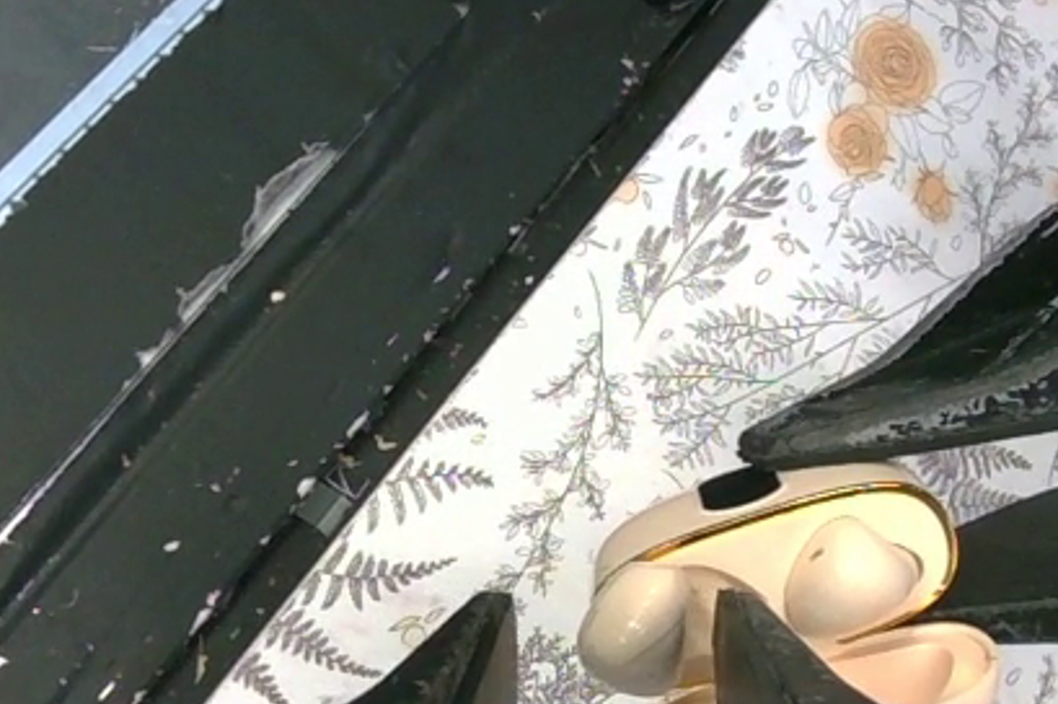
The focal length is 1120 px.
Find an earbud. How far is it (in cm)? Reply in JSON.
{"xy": [854, 573], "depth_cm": 15.1}
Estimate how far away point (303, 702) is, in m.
0.345
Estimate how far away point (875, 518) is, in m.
0.156
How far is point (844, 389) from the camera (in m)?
0.179
